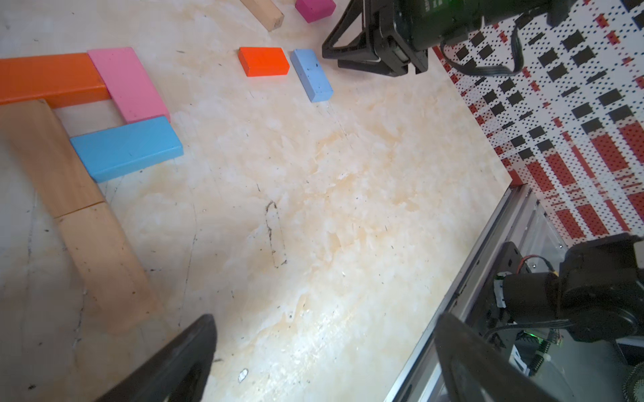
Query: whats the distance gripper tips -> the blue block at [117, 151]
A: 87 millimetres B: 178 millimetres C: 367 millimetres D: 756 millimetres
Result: B
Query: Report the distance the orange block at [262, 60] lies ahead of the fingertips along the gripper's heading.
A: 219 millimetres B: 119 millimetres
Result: A
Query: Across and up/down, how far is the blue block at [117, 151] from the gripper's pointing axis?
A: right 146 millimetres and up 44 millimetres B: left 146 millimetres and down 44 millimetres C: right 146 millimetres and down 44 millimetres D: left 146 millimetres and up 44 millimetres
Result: D
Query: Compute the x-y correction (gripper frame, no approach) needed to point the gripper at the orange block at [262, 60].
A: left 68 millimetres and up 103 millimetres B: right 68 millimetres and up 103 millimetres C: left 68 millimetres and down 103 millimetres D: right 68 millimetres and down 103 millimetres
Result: A
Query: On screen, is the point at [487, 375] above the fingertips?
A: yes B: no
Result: B
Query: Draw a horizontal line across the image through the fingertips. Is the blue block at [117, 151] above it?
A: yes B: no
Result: A
